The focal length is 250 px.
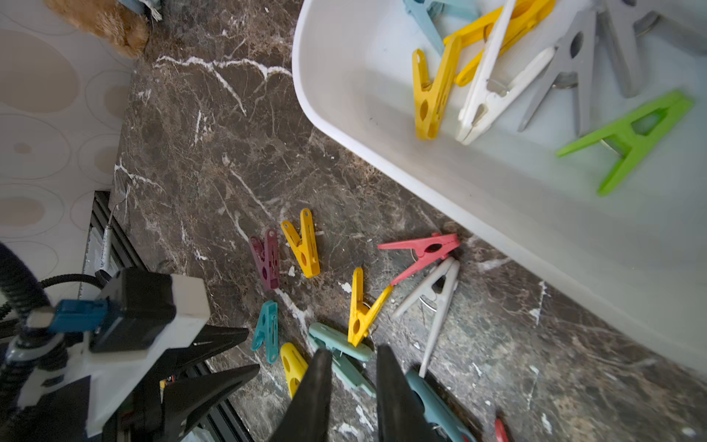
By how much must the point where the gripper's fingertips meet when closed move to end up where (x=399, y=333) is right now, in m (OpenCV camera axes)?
(0.035, 0.030, 0.094)

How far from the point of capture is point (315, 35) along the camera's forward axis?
150 millimetres

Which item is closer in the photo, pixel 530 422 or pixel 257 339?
pixel 530 422

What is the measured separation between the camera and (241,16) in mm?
268

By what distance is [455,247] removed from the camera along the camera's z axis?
0.16m

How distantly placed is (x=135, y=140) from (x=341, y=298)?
43.7 centimetres

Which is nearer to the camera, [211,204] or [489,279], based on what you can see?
[489,279]

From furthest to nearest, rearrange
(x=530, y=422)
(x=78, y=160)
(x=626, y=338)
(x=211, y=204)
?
(x=78, y=160) > (x=211, y=204) > (x=530, y=422) > (x=626, y=338)

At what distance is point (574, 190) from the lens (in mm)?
133

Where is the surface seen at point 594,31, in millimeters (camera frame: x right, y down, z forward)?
(118, -85, 120)

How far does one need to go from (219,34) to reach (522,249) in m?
0.36

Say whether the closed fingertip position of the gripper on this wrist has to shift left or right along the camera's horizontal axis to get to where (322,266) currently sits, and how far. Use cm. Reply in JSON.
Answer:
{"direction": "left", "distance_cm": 2.8}

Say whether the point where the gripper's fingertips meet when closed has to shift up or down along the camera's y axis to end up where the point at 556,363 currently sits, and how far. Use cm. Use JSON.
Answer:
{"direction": "down", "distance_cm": 2.6}

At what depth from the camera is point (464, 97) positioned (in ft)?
0.52

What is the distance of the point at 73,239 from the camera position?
0.51m

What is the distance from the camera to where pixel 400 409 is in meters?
0.06

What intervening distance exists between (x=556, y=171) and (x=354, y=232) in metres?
0.14

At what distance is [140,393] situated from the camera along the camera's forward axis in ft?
0.55

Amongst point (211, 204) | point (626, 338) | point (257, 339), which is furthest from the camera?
point (211, 204)

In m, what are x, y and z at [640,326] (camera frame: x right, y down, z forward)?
(0.092, 0.032, 0.079)

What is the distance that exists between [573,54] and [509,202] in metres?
0.07

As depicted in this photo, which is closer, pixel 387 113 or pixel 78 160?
pixel 387 113

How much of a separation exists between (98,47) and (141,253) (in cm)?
32.5

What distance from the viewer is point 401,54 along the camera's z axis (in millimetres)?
179

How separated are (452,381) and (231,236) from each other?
0.836ft

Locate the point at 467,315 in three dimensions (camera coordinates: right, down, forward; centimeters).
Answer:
(7.7, 5.9, 16.5)

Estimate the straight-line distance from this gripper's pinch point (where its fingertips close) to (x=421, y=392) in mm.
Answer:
105
